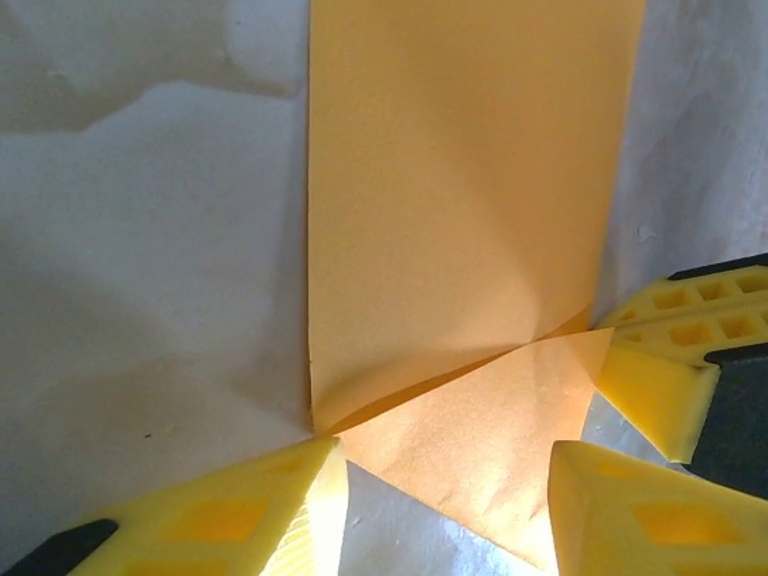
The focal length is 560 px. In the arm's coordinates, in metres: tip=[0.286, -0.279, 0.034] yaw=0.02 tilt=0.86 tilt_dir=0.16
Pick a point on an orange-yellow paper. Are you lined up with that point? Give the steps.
Orange-yellow paper: at (475, 40)
Spot straight below the gripper: (372, 422)
Error right in the image ~ 0.026 m
Error up in the image ~ 0.067 m
Image right, in the arm's axes = (cos(yaw), sin(yaw)) = (cos(0.02), sin(0.02)) = (1.000, 0.020)
Image up, in the arm's axes = (-sin(yaw), cos(yaw)) = (-0.020, 1.000)
Move = error right * image right + error up * image up = 0.026 * (1.000, 0.020) + 0.067 * (-0.020, 1.000) = (0.025, 0.068) m
Target = tip + move = (0.286, -0.279) + (0.025, 0.068) = (0.311, -0.211) m
Distance to move = sqrt(0.025**2 + 0.068**2) = 0.072 m
Lined up (within 0.02 m)? 0.072 >= 0.02, so no
